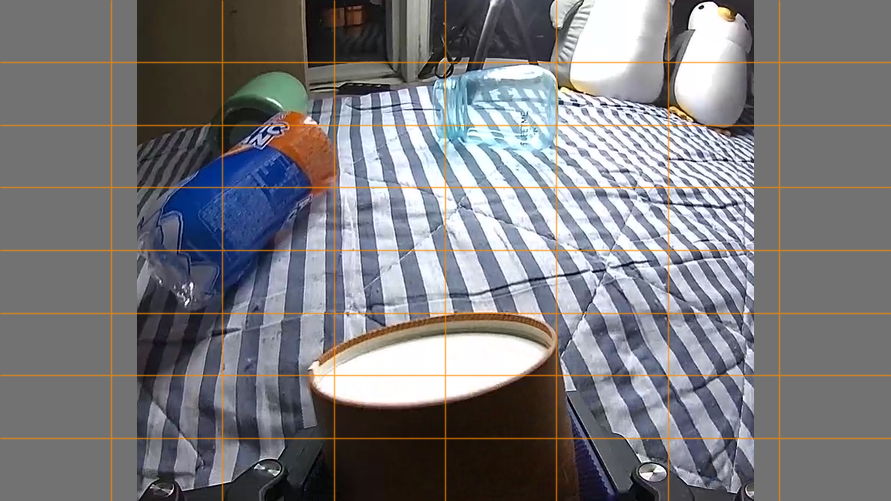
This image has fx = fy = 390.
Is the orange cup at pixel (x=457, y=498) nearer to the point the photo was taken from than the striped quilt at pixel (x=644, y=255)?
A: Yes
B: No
A: Yes
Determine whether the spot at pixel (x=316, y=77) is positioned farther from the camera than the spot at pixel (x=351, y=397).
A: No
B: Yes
B: Yes
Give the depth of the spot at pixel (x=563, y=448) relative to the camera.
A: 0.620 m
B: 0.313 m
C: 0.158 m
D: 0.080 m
D: 0.080 m
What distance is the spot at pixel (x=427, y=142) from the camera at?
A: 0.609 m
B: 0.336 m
B: 0.336 m
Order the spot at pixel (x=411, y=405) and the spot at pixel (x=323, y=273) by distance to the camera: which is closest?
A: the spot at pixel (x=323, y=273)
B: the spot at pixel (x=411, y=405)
B: the spot at pixel (x=411, y=405)
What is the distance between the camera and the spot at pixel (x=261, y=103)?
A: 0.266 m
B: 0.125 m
A: 0.266 m
